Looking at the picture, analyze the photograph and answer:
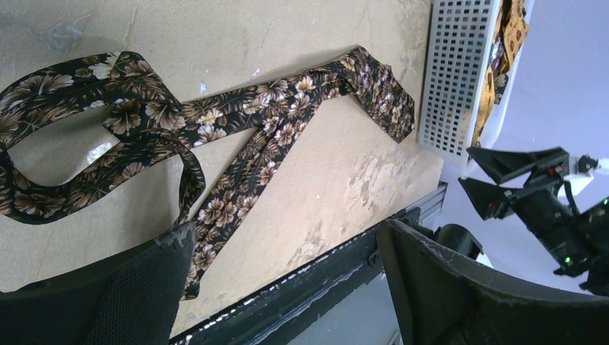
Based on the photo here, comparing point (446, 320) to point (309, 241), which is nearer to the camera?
point (446, 320)

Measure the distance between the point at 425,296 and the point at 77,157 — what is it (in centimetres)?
20.5

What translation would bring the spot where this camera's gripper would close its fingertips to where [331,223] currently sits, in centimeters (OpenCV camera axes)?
(4.0, 4.4, 29.7)

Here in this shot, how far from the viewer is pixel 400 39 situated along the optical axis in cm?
44.4

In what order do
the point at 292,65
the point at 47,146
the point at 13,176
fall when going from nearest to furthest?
the point at 13,176, the point at 47,146, the point at 292,65

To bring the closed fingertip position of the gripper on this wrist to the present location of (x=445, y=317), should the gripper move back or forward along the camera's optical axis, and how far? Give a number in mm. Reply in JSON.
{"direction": "back", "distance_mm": 58}

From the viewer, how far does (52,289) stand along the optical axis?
7.0cm

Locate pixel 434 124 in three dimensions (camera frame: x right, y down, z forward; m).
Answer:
(0.224, -0.091, 0.550)

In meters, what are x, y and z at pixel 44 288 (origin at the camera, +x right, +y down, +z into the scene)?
(-0.062, 0.027, 0.072)

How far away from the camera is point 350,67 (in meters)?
0.32

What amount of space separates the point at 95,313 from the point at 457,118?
535 millimetres

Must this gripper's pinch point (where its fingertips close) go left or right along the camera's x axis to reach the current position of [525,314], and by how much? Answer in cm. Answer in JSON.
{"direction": "right", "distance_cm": 4.8}

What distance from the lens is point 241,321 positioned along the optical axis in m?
0.35

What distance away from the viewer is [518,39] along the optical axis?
55.6 centimetres

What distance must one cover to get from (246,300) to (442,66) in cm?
45.2

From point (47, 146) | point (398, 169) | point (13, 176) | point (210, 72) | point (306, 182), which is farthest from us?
point (398, 169)

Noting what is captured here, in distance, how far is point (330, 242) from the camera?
46.0 cm

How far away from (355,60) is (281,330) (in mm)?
352

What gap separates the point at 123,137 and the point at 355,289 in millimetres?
484

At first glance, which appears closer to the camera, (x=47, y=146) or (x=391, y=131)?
(x=47, y=146)

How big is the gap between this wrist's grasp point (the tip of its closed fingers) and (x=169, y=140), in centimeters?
9.7

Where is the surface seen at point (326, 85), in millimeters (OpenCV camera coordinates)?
(18, -94, 324)

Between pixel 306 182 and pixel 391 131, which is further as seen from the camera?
pixel 391 131

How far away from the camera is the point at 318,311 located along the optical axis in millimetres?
476

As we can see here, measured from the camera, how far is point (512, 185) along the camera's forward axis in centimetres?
51.5

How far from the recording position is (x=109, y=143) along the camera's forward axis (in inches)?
7.75

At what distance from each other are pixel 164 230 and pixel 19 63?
0.14 metres
